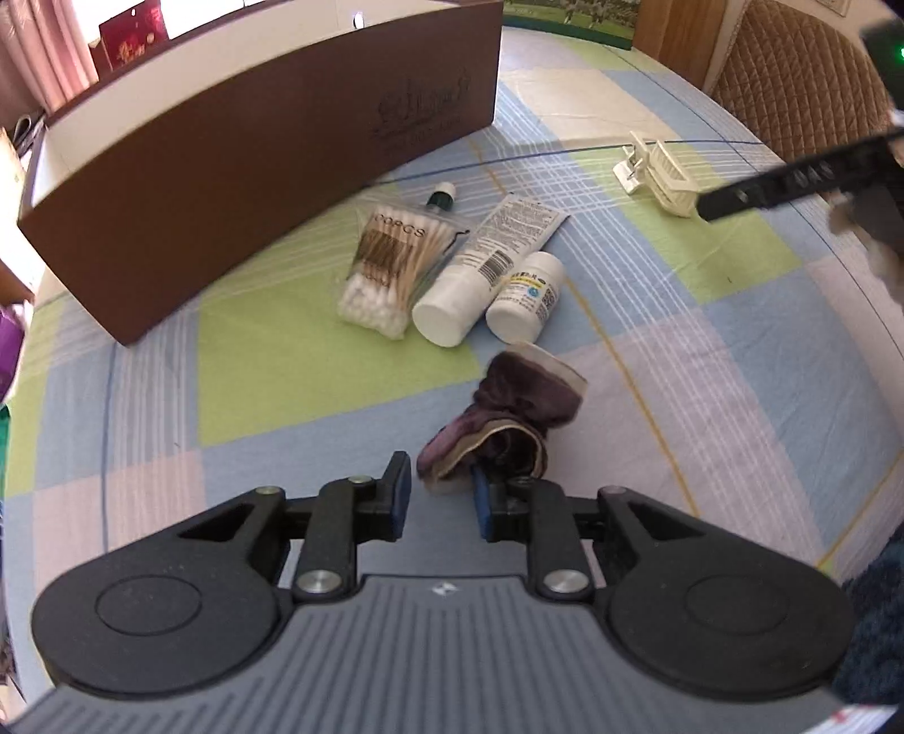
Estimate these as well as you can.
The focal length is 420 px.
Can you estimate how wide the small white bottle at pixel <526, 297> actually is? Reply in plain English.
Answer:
The breadth of the small white bottle at pixel <526, 297> is about 26 mm.
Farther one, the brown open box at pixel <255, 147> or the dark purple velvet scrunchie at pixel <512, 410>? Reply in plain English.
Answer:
In terms of distance to the camera, between the brown open box at pixel <255, 147> and the dark purple velvet scrunchie at pixel <512, 410> the larger belongs to the brown open box.
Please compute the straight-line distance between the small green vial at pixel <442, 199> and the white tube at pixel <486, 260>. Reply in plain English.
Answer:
The real-world distance between the small green vial at pixel <442, 199> and the white tube at pixel <486, 260> is approximately 76 mm.
